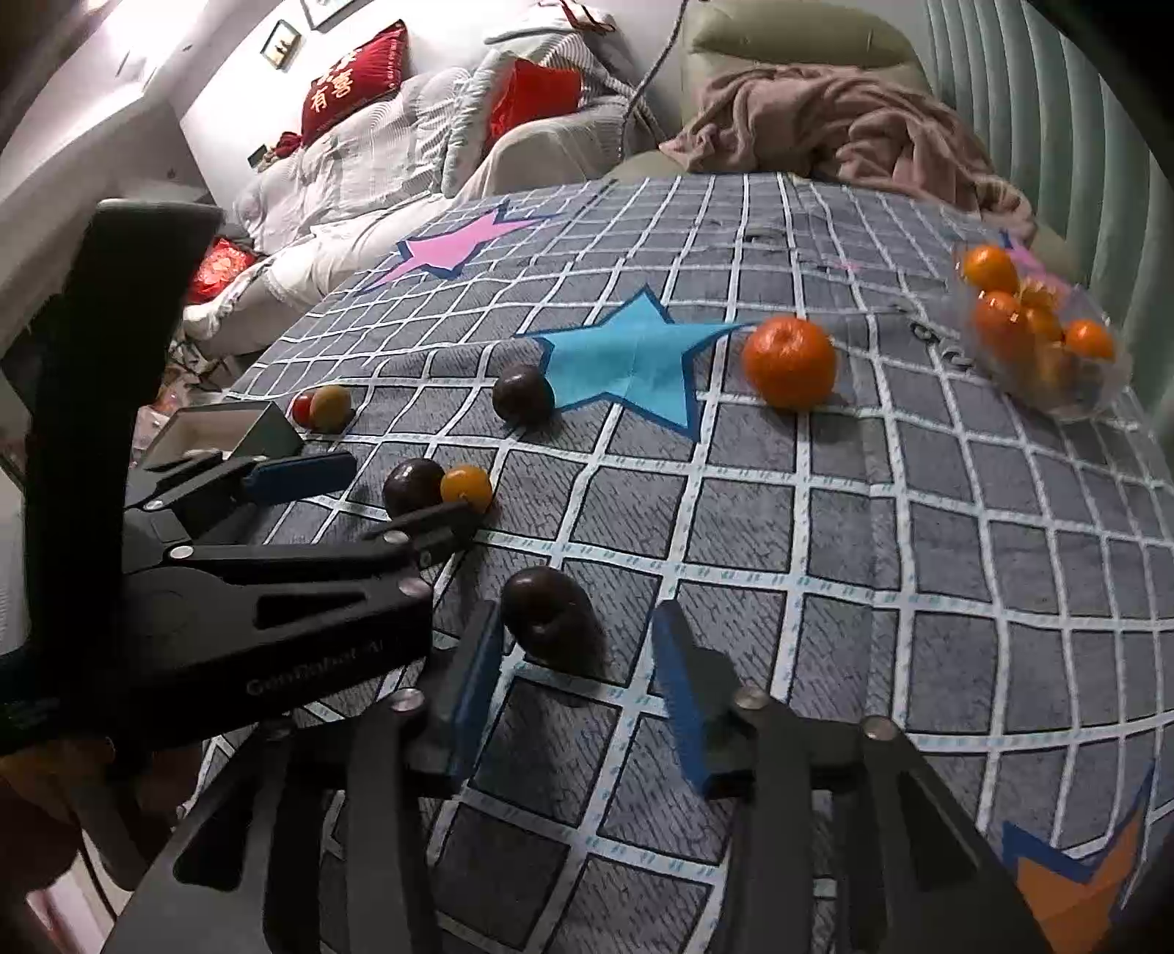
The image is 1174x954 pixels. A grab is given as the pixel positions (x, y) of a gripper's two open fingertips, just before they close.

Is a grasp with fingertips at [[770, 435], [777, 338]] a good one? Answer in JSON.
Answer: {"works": true}

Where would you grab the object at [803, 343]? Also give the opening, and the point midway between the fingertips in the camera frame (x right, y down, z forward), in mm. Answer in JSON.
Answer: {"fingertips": [[723, 363], [852, 401]], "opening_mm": 58, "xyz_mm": [87, -50, 167]}

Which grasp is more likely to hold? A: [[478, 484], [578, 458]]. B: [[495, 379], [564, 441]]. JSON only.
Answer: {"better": "B", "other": "misses"}

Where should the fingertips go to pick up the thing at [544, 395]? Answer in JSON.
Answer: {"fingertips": [[484, 414], [569, 393]]}

